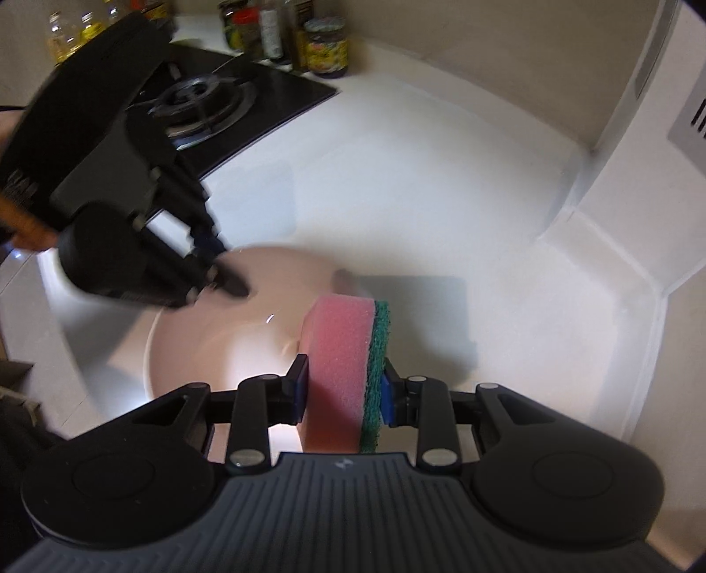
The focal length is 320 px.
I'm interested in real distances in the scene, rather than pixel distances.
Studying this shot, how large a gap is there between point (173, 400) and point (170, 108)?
18.26 inches

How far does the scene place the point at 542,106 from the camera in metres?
0.325

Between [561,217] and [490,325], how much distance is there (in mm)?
139

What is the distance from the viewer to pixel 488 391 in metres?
0.083

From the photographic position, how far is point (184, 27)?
663 mm

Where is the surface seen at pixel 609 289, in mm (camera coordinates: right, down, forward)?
(289, 6, 277)

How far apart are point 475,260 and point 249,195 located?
244 millimetres

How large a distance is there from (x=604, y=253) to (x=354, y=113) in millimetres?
358

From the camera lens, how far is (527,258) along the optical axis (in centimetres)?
30.2

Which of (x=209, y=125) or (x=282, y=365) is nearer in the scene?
(x=282, y=365)

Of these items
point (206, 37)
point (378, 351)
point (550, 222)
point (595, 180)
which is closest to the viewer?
point (378, 351)

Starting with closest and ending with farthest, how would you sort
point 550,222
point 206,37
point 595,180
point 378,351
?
point 378,351
point 595,180
point 550,222
point 206,37

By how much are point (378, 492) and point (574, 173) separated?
43.6 cm

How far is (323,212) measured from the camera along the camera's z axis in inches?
12.84

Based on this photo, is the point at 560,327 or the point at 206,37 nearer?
the point at 560,327

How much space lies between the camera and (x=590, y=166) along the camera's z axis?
0.907 feet

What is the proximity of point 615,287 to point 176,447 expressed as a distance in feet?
1.283

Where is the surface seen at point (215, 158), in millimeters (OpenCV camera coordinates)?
(-165, -158, 366)

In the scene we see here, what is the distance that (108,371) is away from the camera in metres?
0.246

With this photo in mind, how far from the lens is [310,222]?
12.60 inches

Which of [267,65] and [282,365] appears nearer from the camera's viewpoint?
[282,365]

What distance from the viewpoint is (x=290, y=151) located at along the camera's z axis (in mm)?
370

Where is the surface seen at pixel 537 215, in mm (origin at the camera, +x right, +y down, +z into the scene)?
(220, -80, 328)
